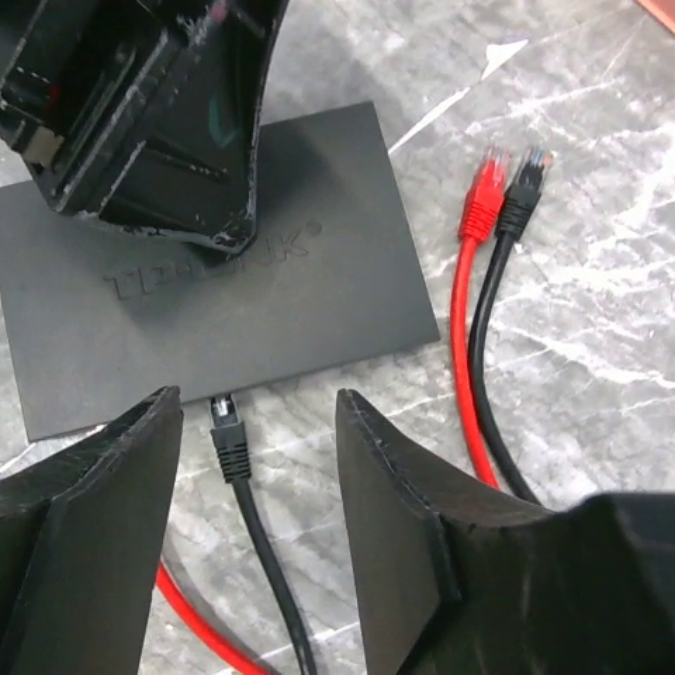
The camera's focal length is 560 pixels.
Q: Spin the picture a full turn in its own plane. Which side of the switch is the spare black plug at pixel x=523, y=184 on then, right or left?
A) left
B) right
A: B
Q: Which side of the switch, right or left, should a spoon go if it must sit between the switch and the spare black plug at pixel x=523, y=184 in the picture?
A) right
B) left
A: A
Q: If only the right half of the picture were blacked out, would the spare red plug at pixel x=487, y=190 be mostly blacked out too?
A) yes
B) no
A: A
